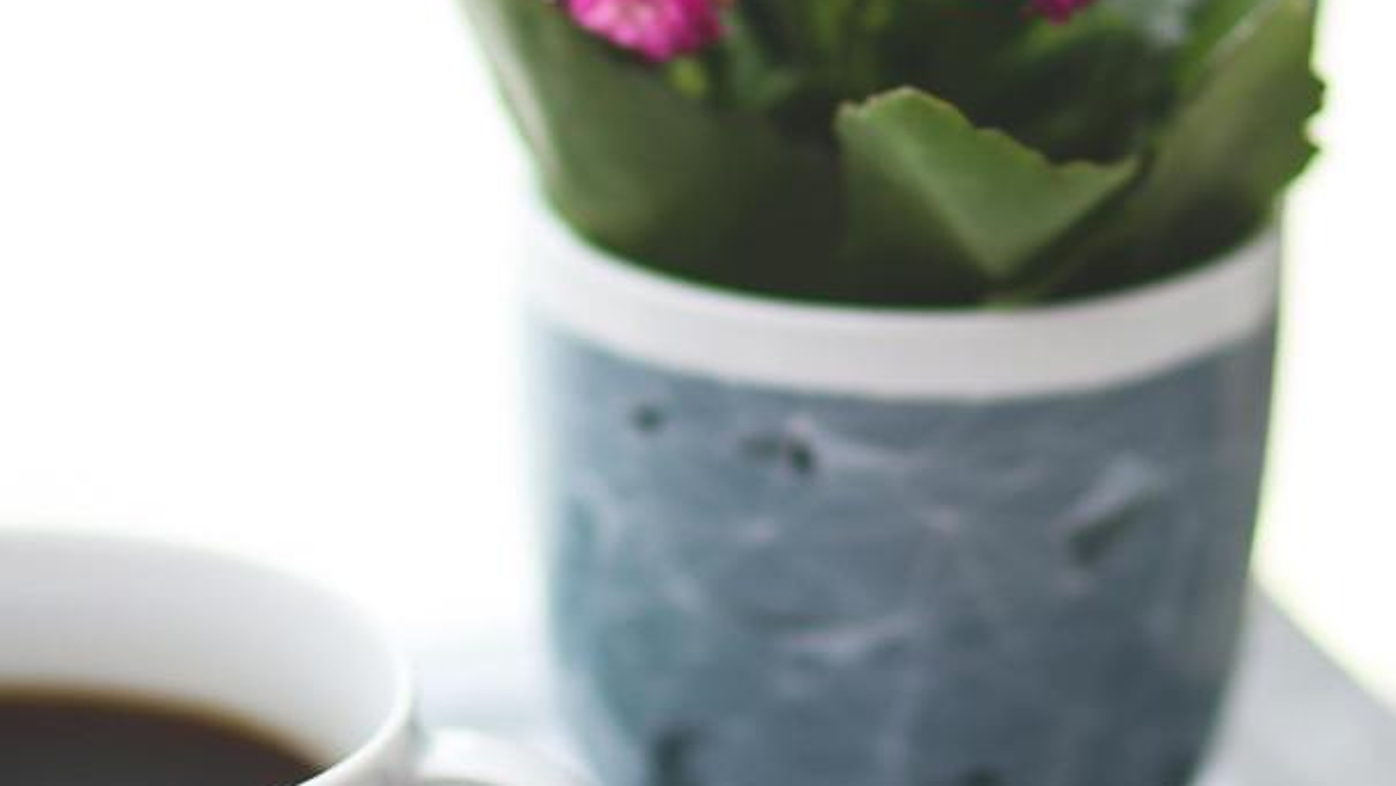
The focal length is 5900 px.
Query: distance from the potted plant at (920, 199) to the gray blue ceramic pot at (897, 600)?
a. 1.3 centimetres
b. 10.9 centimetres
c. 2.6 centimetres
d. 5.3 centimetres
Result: d
